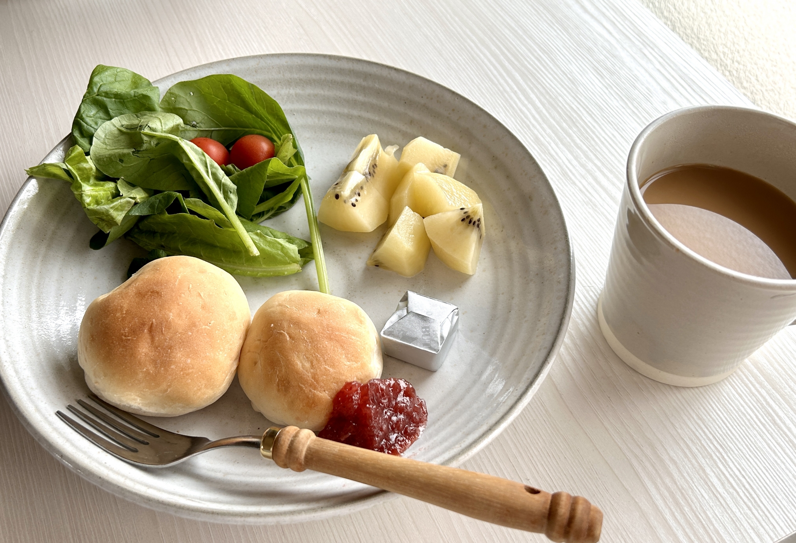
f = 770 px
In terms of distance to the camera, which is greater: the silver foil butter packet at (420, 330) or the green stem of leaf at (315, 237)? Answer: green stem of leaf
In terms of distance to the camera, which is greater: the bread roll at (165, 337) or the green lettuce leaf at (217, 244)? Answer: green lettuce leaf
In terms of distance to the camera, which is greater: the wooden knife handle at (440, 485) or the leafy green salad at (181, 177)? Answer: leafy green salad
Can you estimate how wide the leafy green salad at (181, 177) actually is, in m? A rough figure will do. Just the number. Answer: 0.12
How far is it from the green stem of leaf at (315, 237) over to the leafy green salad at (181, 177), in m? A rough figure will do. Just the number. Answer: 0.07
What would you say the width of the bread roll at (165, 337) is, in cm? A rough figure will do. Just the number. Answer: 7
